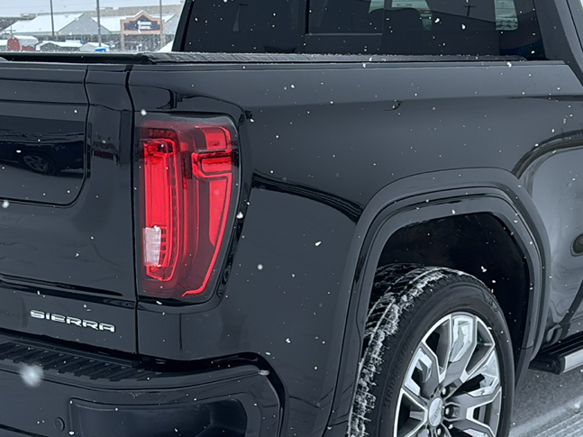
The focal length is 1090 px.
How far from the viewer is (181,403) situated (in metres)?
2.51

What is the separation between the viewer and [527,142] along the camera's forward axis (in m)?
3.50

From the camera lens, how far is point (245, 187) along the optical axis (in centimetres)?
258

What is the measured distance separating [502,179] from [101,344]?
1403mm

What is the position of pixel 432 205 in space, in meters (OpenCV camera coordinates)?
(0.41, -0.04, 3.12)

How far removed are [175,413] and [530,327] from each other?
1.56 m

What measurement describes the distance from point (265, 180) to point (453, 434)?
1244mm

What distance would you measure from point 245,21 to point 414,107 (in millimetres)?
1877

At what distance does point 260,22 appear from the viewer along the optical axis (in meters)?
4.72

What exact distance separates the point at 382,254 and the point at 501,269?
0.55 m

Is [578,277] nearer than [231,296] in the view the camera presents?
No

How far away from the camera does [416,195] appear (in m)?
3.04

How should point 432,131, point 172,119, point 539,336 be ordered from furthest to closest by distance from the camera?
point 539,336
point 432,131
point 172,119

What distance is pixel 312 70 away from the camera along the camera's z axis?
2821 mm

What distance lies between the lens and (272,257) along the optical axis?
2.65m

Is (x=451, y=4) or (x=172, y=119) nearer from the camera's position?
(x=172, y=119)

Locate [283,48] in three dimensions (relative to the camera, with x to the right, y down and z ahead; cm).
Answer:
(-3, -71, 460)

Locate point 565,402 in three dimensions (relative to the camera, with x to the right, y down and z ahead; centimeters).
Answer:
(118, 79, 467)

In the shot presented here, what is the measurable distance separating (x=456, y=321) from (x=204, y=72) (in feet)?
3.94

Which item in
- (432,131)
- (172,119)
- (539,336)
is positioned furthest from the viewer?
(539,336)

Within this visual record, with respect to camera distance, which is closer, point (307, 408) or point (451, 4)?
point (307, 408)

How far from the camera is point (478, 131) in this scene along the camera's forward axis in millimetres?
3289

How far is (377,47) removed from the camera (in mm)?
4286
